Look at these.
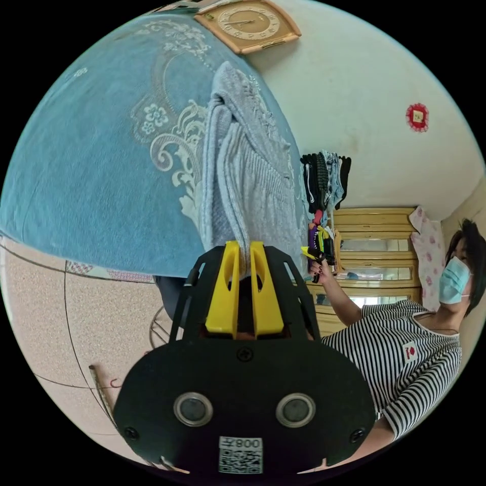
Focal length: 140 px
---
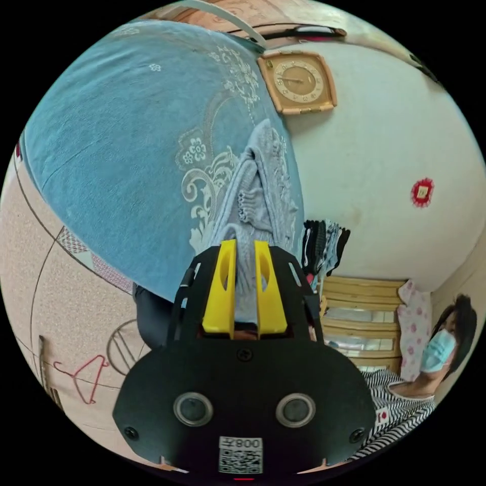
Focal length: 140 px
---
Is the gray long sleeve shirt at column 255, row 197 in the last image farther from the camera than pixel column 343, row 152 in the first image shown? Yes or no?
No.

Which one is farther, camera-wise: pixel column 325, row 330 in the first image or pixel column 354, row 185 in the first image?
Pixel column 325, row 330 in the first image.

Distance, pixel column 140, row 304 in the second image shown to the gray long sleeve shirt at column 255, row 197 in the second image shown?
588 mm.

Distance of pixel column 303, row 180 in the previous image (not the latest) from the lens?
1133 mm.

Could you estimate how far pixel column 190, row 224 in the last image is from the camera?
235 mm.

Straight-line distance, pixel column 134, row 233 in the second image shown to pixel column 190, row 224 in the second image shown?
97 mm.

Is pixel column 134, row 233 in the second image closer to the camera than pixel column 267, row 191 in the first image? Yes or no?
Yes.

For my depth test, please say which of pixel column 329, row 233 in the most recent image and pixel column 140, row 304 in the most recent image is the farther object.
Pixel column 329, row 233 in the most recent image.

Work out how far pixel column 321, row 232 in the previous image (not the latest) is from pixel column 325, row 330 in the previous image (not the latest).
1657 mm.

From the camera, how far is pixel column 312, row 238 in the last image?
1275 mm.

